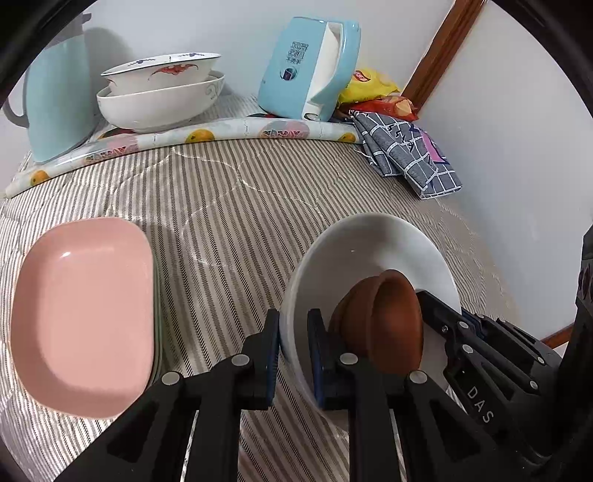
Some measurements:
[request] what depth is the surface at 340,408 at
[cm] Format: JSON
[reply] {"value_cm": 6.5}
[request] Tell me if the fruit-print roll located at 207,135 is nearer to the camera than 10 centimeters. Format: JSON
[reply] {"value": false}
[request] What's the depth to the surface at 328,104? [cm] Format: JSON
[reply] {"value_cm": 32.4}
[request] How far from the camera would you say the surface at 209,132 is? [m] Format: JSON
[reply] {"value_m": 0.247}
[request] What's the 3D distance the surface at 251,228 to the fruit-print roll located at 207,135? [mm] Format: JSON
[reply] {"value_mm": 152}
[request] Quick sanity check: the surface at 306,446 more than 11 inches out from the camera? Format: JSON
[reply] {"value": false}
